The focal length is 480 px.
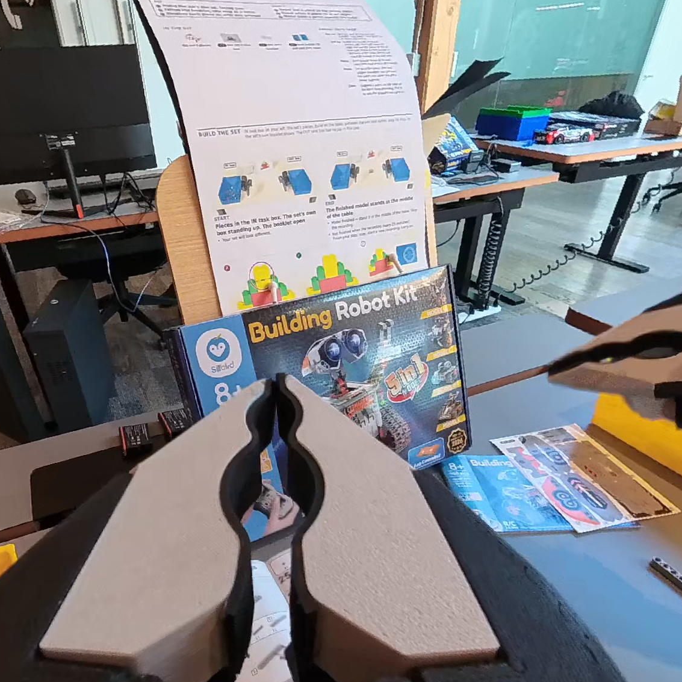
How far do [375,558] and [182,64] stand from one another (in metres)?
0.545

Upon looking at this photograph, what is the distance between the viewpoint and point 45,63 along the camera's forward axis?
1.391 meters

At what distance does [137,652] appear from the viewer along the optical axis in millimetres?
55

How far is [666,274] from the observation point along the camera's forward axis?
339.3 centimetres

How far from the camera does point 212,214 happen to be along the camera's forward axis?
51.3 cm

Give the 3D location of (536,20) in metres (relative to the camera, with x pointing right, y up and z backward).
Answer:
(1.658, 2.754, -5.222)

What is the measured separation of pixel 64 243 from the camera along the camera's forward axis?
5.043ft

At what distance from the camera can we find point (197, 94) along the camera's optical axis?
19.87 inches

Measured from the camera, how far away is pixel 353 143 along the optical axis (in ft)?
1.942

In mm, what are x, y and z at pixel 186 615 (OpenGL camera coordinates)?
(-22, -39, -61)

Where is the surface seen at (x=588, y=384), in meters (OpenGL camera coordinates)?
(0.165, -0.036, -0.357)

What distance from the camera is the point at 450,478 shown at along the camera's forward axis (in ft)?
1.908

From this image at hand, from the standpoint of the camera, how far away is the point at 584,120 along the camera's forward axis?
297.1 cm
